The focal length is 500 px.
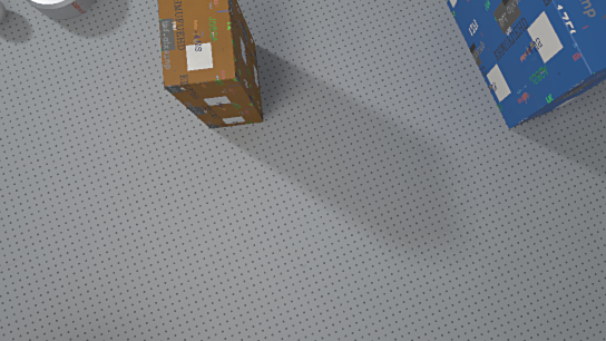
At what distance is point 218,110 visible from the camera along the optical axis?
51.7 cm

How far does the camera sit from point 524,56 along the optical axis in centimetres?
46.0

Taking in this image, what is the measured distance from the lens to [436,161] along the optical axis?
1.846 feet

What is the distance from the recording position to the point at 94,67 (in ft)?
1.994

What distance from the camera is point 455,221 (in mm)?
551

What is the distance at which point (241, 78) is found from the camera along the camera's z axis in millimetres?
453

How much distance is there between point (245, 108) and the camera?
0.520 m

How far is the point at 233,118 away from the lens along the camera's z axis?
553 millimetres

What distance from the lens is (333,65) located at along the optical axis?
58.7 cm

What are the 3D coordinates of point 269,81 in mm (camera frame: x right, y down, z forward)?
(-39, -106, 590)

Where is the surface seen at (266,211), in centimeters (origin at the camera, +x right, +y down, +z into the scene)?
(-3.9, 4.5, 56.9)
